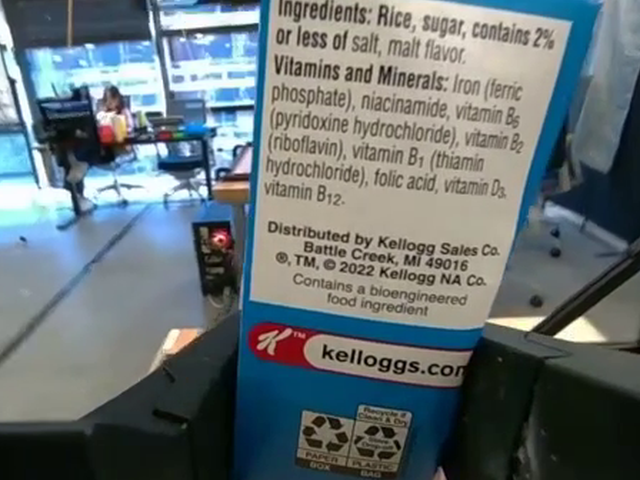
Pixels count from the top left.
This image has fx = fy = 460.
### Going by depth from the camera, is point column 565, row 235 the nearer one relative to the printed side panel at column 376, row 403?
No

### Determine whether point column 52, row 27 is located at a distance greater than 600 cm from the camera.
No

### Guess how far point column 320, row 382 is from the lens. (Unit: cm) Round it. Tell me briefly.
8 cm from the camera.

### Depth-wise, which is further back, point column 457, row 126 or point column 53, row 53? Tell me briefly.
Point column 53, row 53.

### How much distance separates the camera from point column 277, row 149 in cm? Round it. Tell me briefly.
The depth is 7 cm.

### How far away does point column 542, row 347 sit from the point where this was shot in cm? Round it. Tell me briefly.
Close to 7 cm.

